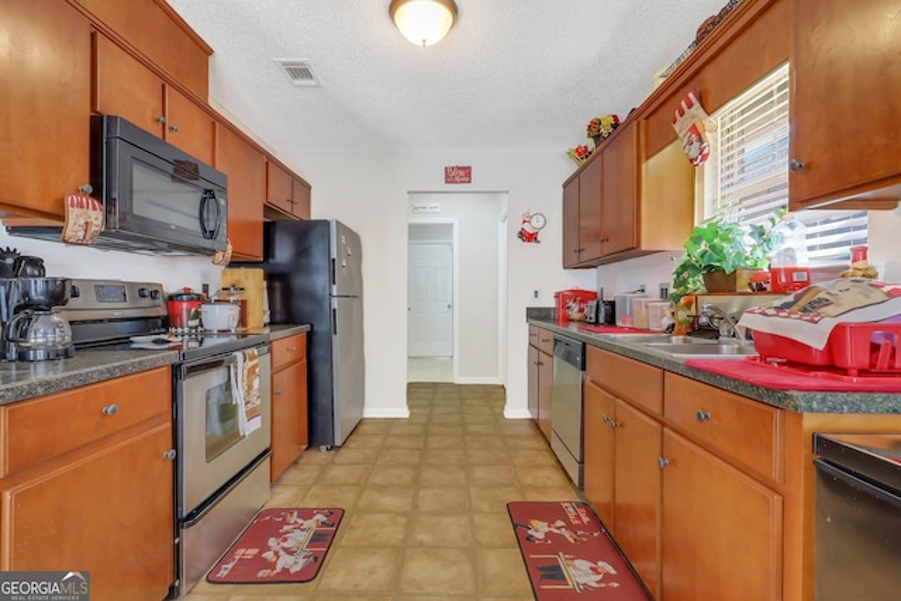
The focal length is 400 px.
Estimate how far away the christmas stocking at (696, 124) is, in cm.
168.1
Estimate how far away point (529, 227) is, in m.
3.617
